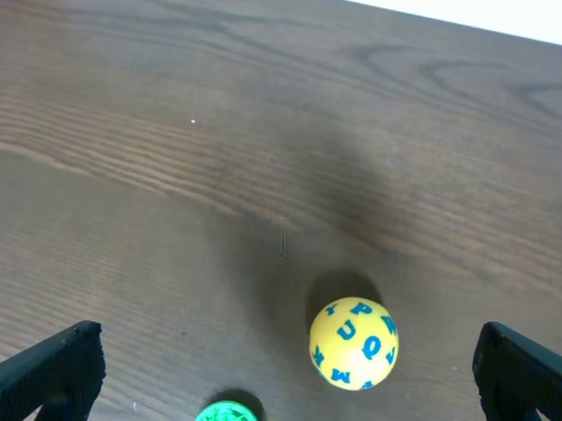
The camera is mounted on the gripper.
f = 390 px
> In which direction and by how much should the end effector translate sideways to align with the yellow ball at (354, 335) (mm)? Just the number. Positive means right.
49
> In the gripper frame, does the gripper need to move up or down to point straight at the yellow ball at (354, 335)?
down
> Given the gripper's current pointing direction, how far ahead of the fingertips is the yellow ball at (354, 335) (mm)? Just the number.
128
